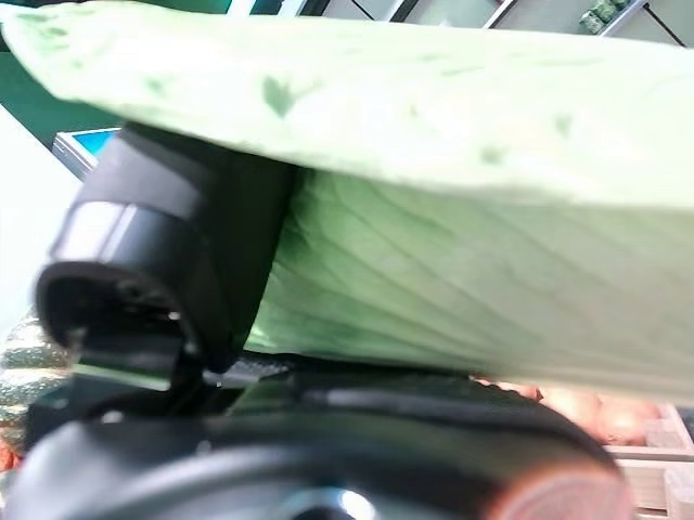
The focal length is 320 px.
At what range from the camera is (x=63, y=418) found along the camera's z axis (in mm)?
51

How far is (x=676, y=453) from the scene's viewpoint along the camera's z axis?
298 millimetres

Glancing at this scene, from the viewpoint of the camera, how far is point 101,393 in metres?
0.05

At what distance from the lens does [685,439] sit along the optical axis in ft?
0.98

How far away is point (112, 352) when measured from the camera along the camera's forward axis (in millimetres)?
56

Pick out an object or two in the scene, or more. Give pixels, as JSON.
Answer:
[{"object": "cabbage", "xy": [433, 218]}]

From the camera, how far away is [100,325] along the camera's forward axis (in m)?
0.06

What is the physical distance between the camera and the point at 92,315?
0.190 feet

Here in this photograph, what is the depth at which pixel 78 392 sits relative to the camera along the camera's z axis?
0.05m
